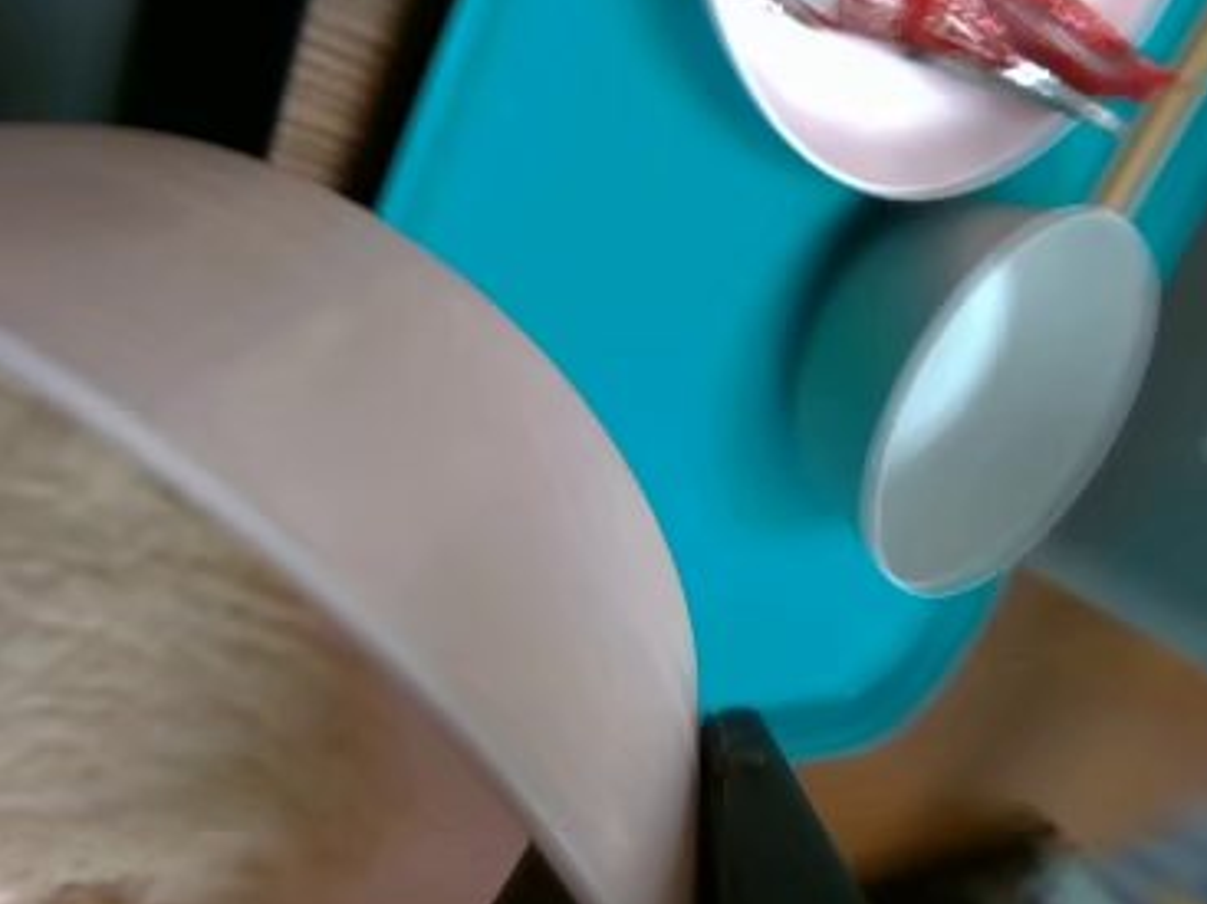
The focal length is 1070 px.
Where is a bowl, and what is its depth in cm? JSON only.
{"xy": [932, 300], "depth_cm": 26.1}
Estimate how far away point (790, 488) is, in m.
0.332
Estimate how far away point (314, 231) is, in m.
0.090
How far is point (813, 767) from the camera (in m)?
0.428
